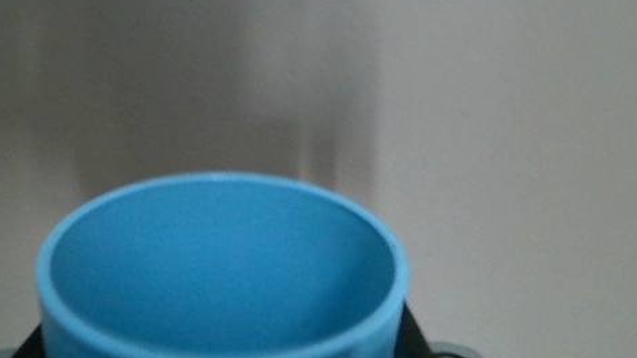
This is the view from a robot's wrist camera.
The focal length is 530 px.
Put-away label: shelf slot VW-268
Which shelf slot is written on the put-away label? VW-268
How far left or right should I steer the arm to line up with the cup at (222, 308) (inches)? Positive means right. -0.1
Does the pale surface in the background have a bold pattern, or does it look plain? Plain, with soft blurry shadows
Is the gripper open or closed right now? Can't tell, mostly hidden from view
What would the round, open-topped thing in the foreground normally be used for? It looks like a cup, which is normally used for holding drinks.
